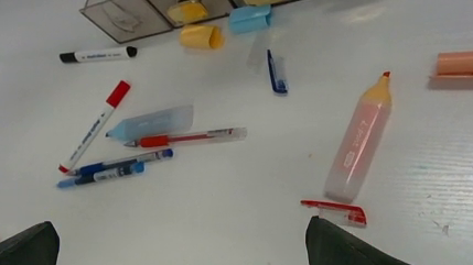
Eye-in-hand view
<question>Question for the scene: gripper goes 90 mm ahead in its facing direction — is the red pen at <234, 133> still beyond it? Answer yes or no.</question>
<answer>Yes</answer>
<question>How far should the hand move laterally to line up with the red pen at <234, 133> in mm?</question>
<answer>40 right</answer>
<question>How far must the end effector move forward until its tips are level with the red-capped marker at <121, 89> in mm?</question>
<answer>296</answer>
